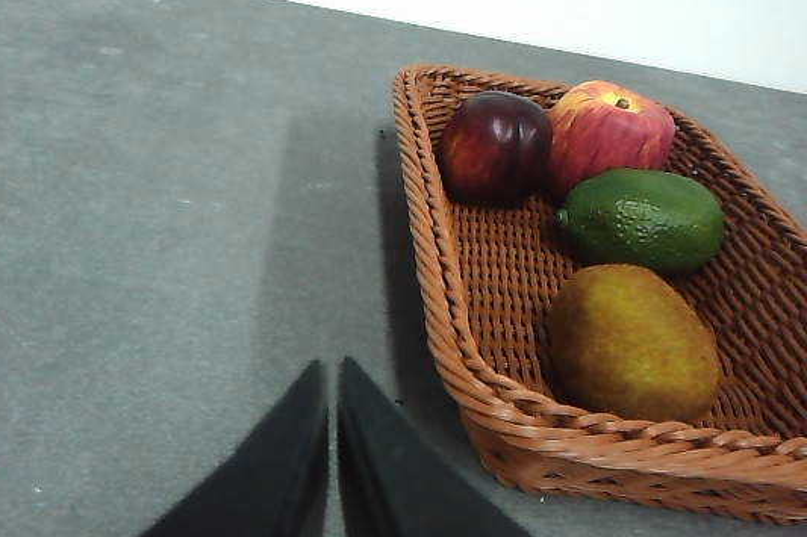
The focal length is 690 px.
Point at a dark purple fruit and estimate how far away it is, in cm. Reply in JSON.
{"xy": [492, 145], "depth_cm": 37.2}
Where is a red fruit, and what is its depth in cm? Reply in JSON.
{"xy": [610, 132], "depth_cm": 38.0}
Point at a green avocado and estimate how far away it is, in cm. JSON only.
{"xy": [644, 218], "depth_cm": 34.0}
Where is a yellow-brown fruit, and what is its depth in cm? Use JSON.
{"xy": [633, 341], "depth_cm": 25.8}
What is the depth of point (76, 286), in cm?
30.2
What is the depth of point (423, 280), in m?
0.256
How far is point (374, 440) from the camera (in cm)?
9.1
